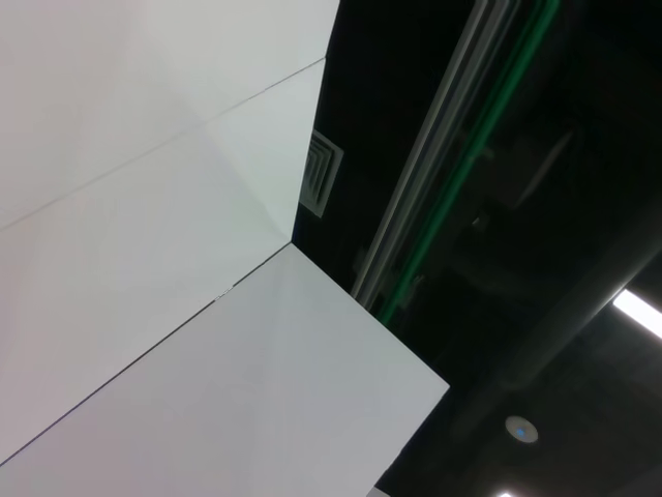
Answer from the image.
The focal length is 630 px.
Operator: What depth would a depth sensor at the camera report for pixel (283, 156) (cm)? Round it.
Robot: approximately 94 cm
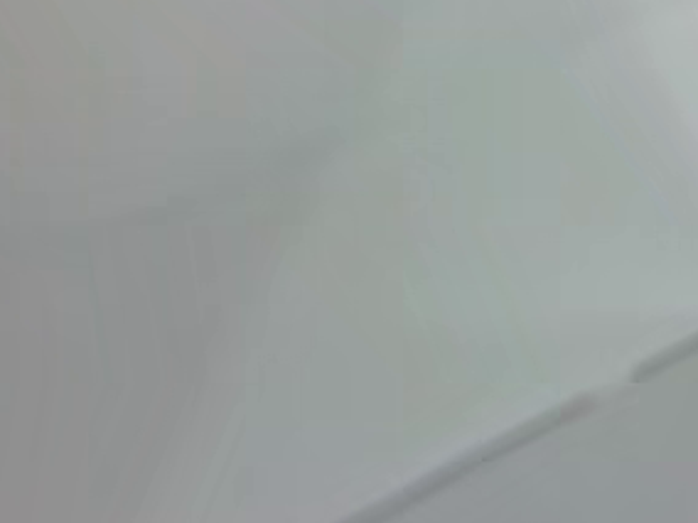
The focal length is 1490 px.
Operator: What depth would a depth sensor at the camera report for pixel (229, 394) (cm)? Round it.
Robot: approximately 88 cm
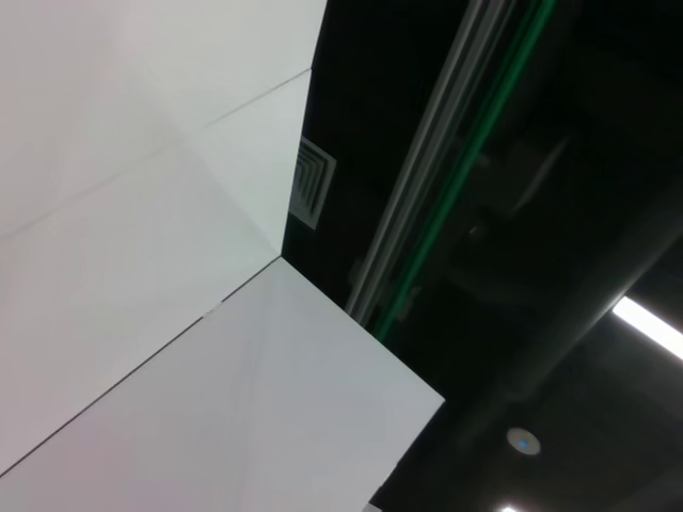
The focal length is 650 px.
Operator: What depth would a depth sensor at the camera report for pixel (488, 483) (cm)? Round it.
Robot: approximately 403 cm
